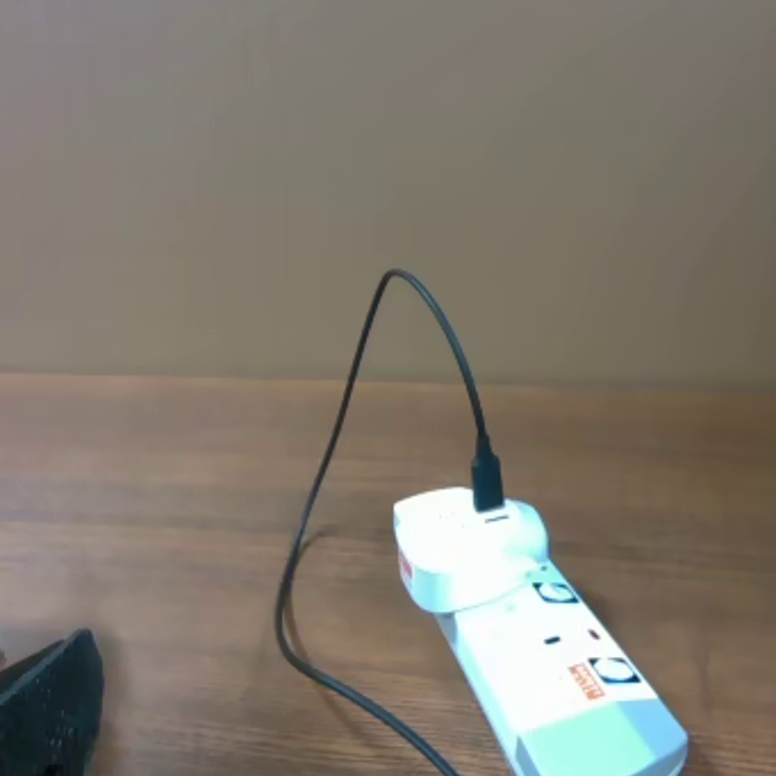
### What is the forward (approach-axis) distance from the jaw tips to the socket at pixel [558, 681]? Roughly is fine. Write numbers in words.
One hundred fifty-seven millimetres

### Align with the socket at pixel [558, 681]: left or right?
Right

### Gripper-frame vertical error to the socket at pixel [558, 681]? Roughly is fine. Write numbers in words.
One hundred fifty-six millimetres down

